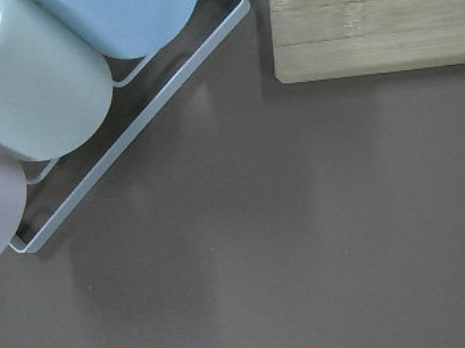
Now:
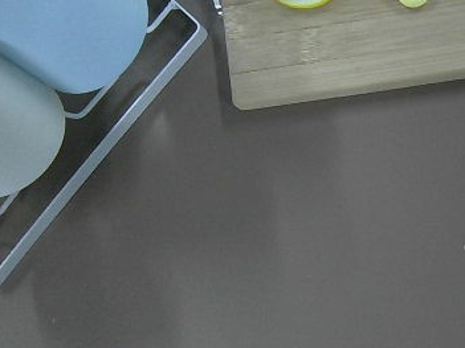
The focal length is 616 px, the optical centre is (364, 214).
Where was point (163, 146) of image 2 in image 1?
[203, 117]
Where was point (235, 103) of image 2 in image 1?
[277, 76]
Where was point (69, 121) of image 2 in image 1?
[114, 87]
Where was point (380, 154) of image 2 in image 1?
[421, 131]
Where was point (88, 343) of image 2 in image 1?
[123, 310]
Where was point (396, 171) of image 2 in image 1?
[436, 149]
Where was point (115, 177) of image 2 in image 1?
[155, 147]
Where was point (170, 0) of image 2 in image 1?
out of view
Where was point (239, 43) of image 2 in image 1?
[283, 15]
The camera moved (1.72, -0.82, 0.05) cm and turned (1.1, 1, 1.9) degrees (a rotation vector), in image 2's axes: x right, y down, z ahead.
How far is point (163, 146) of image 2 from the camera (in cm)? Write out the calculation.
In image 1: (203, 117)
Lens distortion: small
With the camera's turn undone = (203, 117) rotated by (-1.1, -1, -1.9) degrees = (189, 134)
Parallax in x = 189 - 163 = 26 px
Pixels from centre = 189 - 364 = -175 px
Depth = (focal length × move right - pixels from centre × move ahead) / parallax = (616 × 1.72 - (-175) × 0.05) / 26 = (1059.52 - (-8.75)) / 26 = 1068.27 / 26 = 41.1 cm
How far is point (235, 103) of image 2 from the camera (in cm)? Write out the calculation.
In image 1: (277, 76)
Lens distortion: small
With the camera's turn undone = (277, 76) rotated by (-1.1, -1, -1.9) degrees = (262, 91)
Parallax in x = 262 - 235 = 27 px
Pixels from centre = 262 - 364 = -102 px
Depth = (focal length × move right - pixels from centre × move ahead) / parallax = (616 × 1.72 - (-102) × 0.05) / 27 = (1059.52 - (-5.1)) / 27 = 1064.62 / 27 = 39.4 cm
